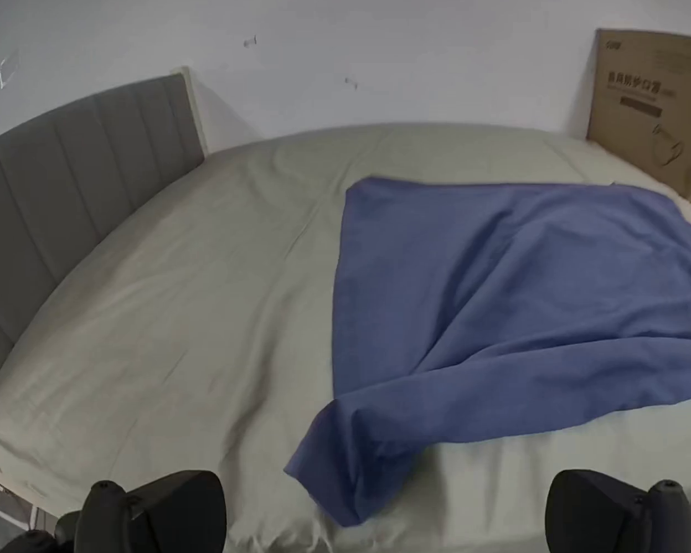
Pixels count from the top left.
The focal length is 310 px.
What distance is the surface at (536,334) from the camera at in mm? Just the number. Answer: 199
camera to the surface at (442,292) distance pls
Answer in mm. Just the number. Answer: 258
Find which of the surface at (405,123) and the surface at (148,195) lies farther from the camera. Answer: surface at (405,123)
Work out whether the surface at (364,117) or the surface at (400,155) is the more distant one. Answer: surface at (364,117)
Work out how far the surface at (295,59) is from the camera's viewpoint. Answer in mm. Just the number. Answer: 953
